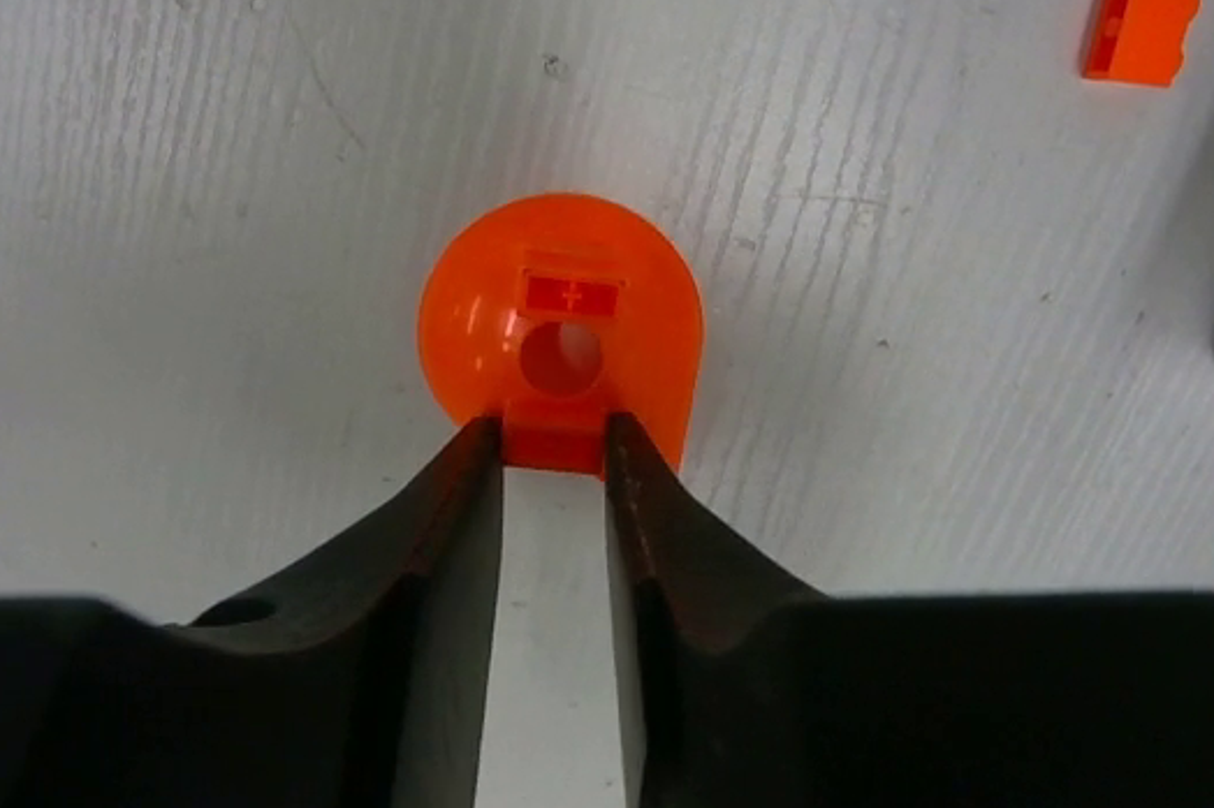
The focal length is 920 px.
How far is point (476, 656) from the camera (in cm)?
12.6
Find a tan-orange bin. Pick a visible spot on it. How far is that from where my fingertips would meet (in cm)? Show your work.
Where the fingertips would meet: at (554, 440), depth ≈ 14.9 cm
Tan-orange bin: at (559, 320), depth ≈ 13.7 cm
Ahead = object depth − fingertip depth = 13.7 − 14.9 = -1.2 cm
Right of the fingertips ≈ 0.1 cm
Down from the fingertips ≈ -1.9 cm
Straight-line distance = √(ahead² + right² + down²) = √((-1.2)² + 0.1² + (-1.9)²) = 2.2 cm
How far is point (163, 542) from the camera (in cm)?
16.5
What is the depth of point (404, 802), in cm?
7.9
